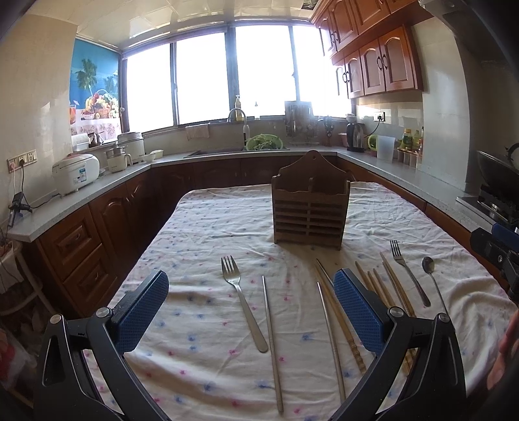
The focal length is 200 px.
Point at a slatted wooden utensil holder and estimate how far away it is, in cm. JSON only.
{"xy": [310, 190], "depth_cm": 34.6}
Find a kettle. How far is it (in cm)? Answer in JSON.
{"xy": [354, 129], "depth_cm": 129.6}
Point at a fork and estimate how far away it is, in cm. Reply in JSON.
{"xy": [229, 268], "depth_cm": 34.1}
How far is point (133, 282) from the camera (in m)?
0.308
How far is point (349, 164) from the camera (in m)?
1.141
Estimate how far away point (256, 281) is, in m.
0.313
